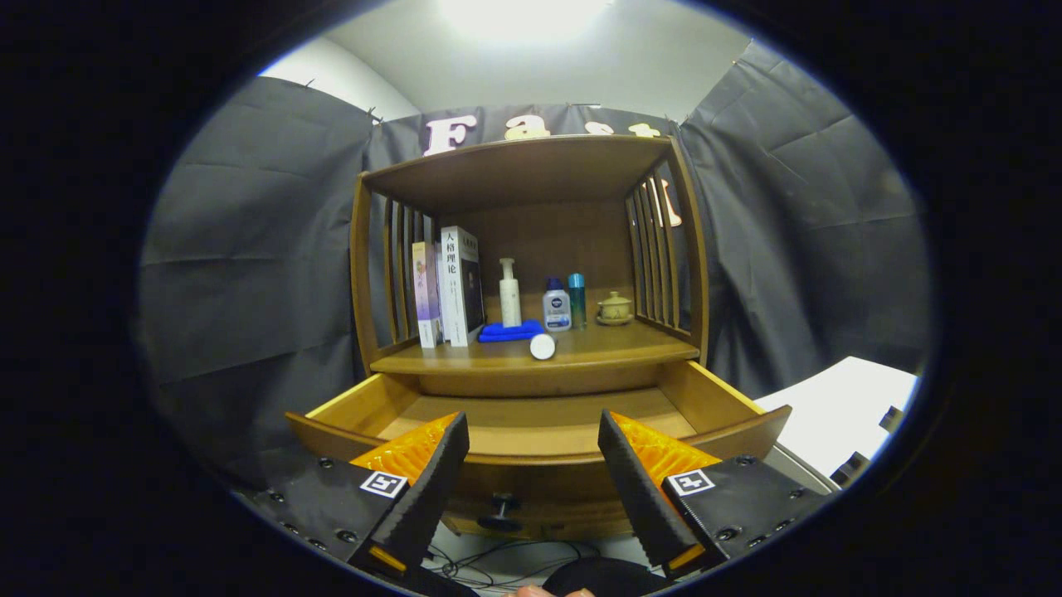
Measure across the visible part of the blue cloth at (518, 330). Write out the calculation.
Real span ~ 13.2 cm
Edge pixels: (480, 334), (543, 328)
Apparent span = sqrt((543 - 480)**2 + (334 - 328)**2) = 63 px
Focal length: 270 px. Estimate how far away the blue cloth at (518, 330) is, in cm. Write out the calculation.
Distance = focal length * real span / apparent span = 270 * 13.2 / 63 = 56.6 cm
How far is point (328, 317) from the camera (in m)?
0.758
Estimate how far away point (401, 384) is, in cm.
43.6
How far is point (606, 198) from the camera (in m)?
0.637
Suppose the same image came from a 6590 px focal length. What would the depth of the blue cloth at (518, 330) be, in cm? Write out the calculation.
Distance = focal length * real span / apparent span = 6590 * 13.2 / 63 = 1380.8 cm
